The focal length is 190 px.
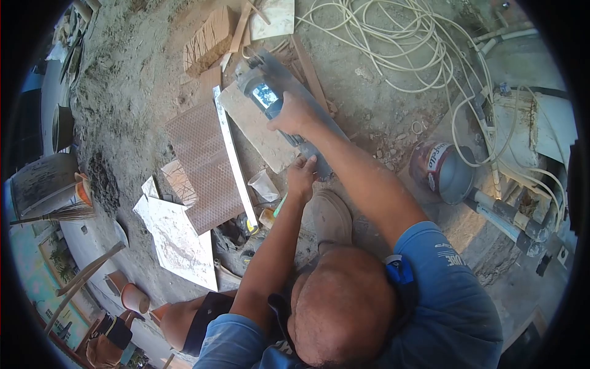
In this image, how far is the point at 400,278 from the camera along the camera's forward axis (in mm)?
177

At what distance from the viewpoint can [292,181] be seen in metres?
0.429

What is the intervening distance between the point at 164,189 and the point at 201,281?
458mm

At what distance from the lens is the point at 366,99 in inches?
18.56

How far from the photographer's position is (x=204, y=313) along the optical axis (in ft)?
0.955

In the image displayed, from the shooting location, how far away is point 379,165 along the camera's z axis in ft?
0.929

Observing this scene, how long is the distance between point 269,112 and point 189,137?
0.324 m

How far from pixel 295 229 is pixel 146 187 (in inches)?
30.81

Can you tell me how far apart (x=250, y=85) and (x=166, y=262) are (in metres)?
0.929

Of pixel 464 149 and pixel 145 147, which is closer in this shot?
pixel 464 149

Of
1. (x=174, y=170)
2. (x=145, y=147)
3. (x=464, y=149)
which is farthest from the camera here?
(x=145, y=147)

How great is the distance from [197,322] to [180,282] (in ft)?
2.427

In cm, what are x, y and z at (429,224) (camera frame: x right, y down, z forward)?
(18.9, 5.1, 21.3)

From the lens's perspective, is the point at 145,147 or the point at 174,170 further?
the point at 145,147

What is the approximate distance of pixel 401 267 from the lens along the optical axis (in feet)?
0.617

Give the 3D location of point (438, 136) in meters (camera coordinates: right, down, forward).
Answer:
(0.439, -0.159, 0.439)

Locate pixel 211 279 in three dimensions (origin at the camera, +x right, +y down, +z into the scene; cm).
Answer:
(-37.0, 40.3, 71.0)

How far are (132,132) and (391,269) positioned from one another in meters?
1.155

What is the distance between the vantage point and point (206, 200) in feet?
1.885

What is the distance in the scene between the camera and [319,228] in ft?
1.779

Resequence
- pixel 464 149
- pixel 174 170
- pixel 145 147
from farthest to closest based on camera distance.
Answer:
pixel 145 147 → pixel 174 170 → pixel 464 149

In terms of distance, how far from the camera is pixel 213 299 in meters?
0.343
